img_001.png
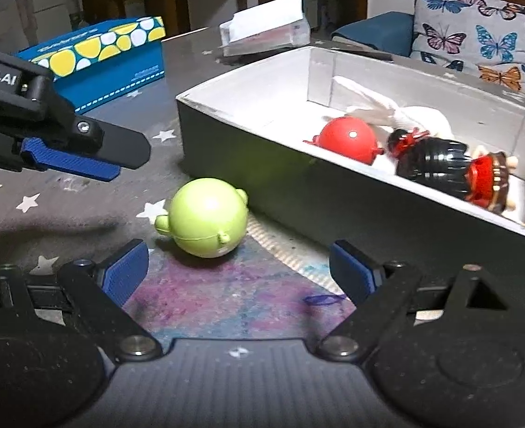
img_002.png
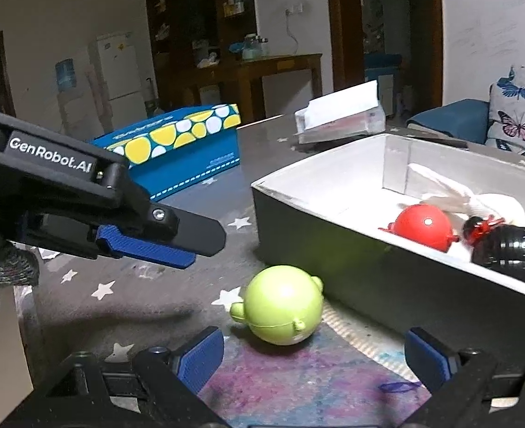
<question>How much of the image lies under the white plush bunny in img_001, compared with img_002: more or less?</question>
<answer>More.</answer>
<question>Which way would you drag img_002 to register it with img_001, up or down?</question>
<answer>Up.</answer>
